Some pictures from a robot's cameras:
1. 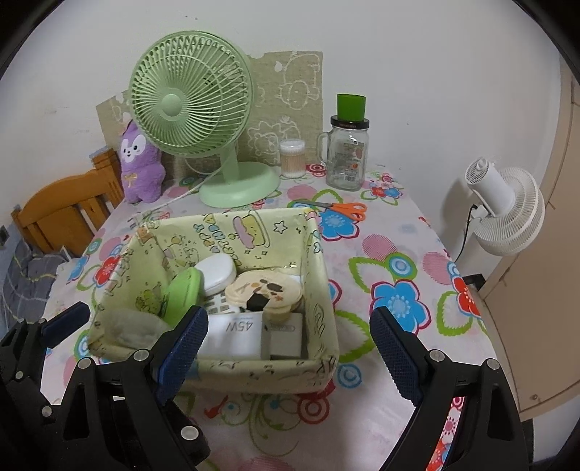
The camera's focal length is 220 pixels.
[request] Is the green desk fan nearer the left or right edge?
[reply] left
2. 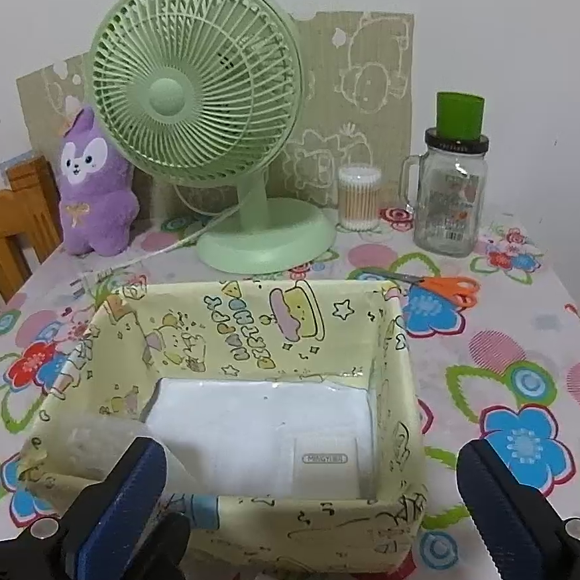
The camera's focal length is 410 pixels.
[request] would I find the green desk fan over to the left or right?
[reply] left
